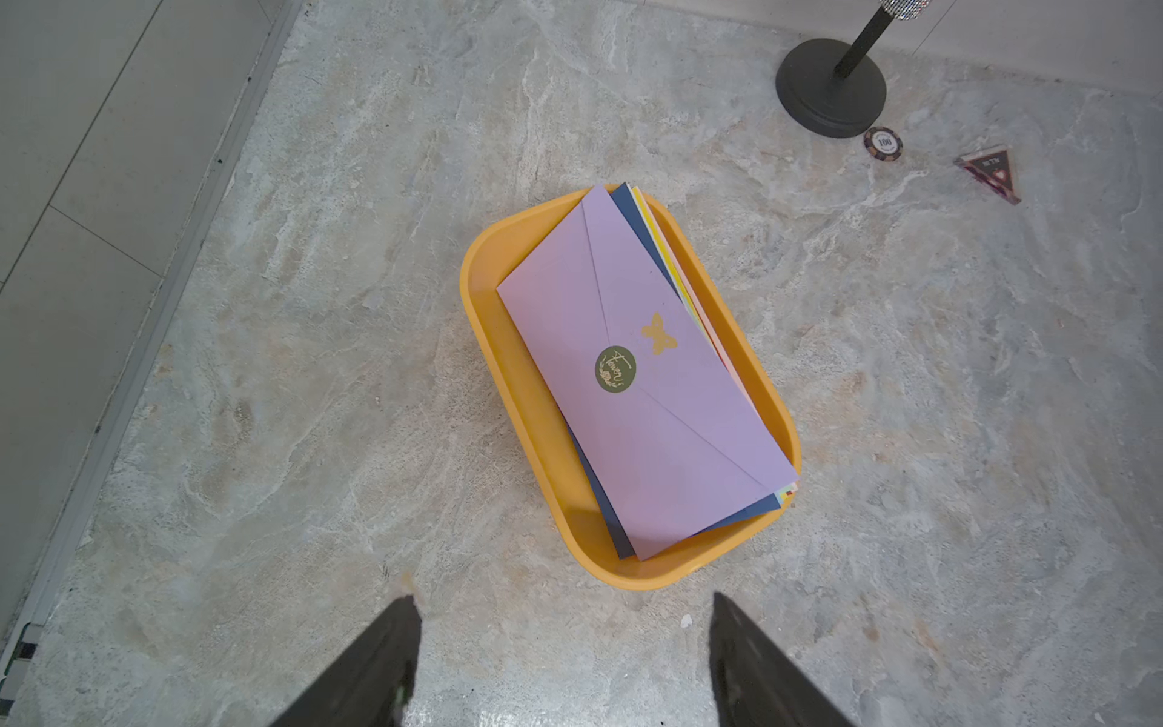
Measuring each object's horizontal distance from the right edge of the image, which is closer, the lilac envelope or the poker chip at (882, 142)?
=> The poker chip
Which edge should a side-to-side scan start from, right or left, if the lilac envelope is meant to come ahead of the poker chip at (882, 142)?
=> Left
